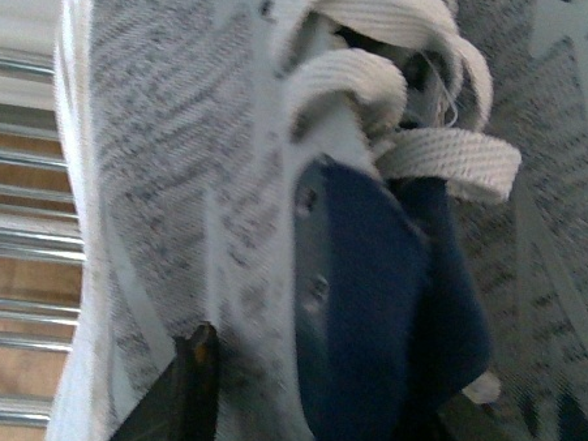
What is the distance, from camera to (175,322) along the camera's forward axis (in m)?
0.101

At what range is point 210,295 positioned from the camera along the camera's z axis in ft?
0.321

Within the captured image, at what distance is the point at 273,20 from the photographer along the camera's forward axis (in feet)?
0.294

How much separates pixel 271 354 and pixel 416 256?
0.028m

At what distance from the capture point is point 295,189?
79 millimetres

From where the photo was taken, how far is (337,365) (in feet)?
0.222

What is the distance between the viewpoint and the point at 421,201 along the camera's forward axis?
7.4 centimetres

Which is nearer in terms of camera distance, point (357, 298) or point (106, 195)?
point (357, 298)

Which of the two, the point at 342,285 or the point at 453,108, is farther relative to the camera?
the point at 453,108

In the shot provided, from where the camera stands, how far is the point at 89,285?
11.4 centimetres

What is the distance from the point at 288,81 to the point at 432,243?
3.4 cm

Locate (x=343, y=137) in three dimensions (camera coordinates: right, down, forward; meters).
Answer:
(0.007, -0.012, 0.075)

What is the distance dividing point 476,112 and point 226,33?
0.049 m

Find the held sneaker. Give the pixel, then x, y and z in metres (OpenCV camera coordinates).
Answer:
(172, 149), at (-0.025, -0.015, 0.107)

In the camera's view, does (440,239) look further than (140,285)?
No

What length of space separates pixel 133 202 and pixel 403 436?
0.226 ft

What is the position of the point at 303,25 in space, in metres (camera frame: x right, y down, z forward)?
(0.001, -0.032, 0.086)

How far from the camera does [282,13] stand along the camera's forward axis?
88 mm
